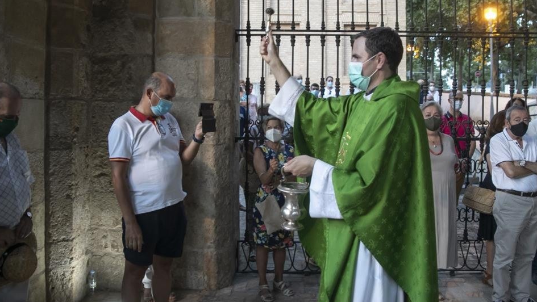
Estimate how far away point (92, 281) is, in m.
4.53
